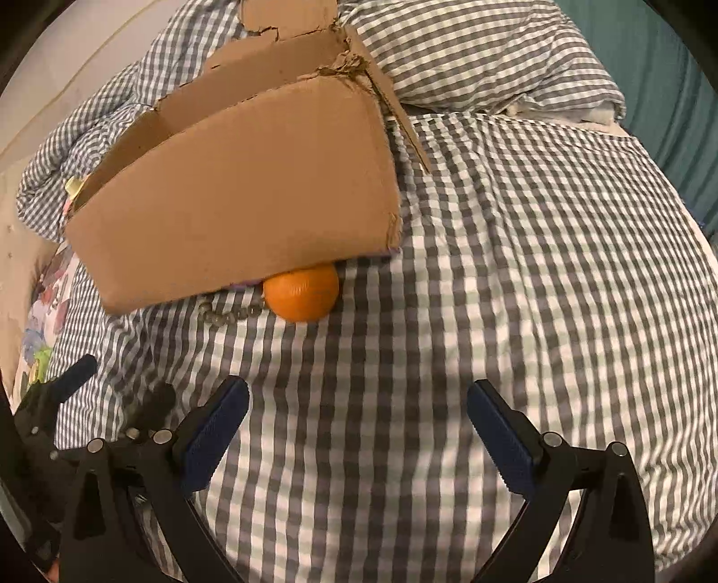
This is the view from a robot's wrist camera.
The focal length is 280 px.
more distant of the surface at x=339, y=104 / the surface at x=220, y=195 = surface at x=220, y=195
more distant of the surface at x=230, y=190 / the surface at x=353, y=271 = surface at x=353, y=271
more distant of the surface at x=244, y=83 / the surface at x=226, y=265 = surface at x=244, y=83
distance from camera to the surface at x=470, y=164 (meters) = 0.236
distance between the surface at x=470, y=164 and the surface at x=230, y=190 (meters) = 0.223
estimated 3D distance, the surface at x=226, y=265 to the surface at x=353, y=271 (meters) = 0.094
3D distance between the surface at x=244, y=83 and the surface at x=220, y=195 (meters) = 0.249
